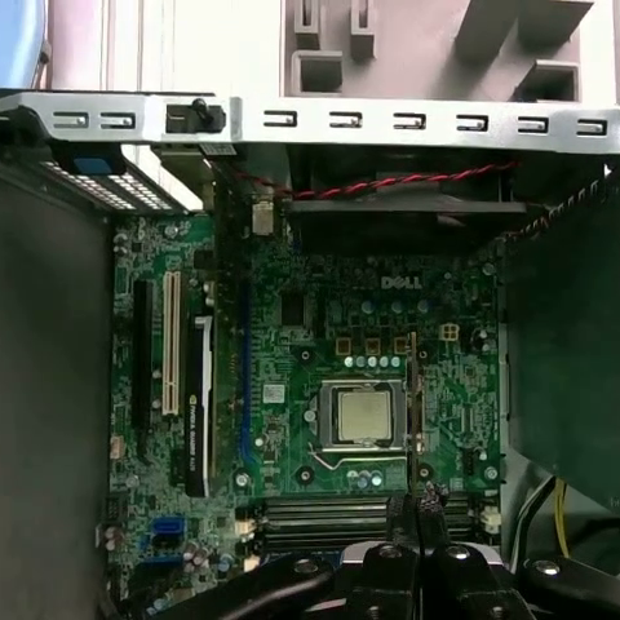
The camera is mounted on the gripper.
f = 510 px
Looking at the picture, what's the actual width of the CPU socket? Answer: ~5.5 centimeters
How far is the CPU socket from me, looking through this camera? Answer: ~31.8 centimeters
